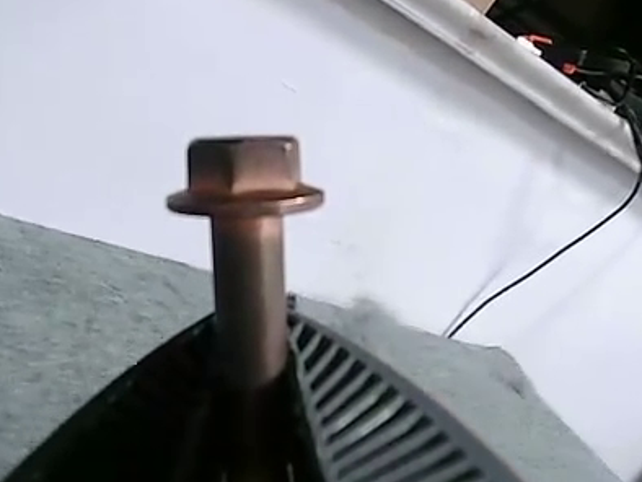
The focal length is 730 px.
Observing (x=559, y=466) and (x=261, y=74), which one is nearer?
(x=261, y=74)

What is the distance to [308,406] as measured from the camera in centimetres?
10.5

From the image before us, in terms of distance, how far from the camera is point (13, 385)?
331mm

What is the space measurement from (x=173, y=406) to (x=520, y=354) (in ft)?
2.46

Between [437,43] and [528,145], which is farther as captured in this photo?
[528,145]

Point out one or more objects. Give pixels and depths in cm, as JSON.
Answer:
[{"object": "copper-coloured hex-head bolt", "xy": [246, 259], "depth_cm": 10.8}]

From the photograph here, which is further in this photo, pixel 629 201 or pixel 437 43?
pixel 629 201

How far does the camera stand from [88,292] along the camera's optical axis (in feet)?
1.43

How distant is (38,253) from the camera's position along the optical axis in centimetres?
44.2

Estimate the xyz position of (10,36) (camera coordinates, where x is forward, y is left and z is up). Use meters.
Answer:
(0.395, 0.171, 0.113)

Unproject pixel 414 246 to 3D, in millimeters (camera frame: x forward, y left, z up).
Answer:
(661, -84, -5)

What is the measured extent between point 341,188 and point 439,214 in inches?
4.55

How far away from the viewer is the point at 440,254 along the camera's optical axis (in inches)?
26.93

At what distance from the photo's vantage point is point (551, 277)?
770 mm

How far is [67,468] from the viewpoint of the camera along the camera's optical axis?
93 mm

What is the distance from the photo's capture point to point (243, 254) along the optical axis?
0.352 ft

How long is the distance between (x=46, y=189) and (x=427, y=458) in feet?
1.35

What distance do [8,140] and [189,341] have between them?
0.35 m
